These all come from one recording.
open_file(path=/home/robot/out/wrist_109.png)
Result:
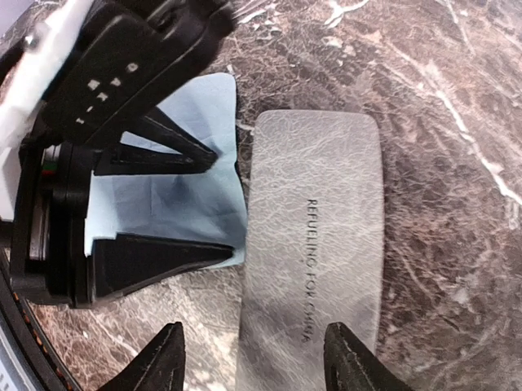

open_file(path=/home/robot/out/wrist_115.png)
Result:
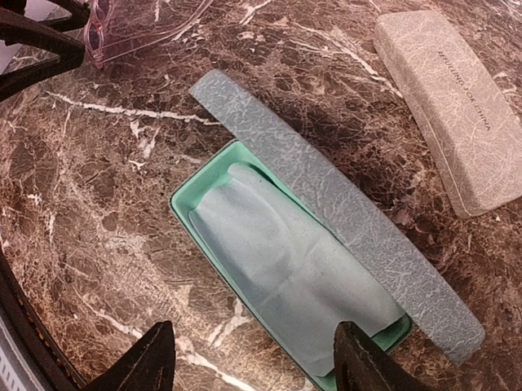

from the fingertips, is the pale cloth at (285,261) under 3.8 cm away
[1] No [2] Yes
[1]
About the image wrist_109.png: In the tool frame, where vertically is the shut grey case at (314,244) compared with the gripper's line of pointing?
Up: 1.4 cm.
